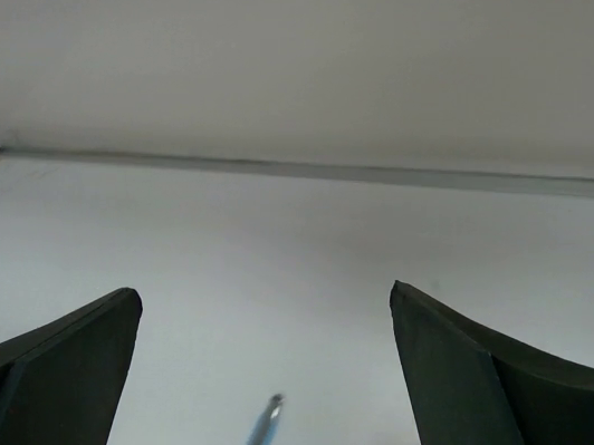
For the surface at (76, 97) versus the surface at (182, 278), closer to the camera is the surface at (182, 278).
The nearer to the camera, of the surface at (400, 239) and the surface at (297, 8), is the surface at (297, 8).
Depth comparison of the surface at (59, 28) and the surface at (386, 30): the farther is the surface at (59, 28).
From the viewpoint of this photo, the surface at (220, 365) is 0.44 meters away.
The 3D distance between the surface at (297, 8) and the surface at (400, 239) comes to 0.24 meters.
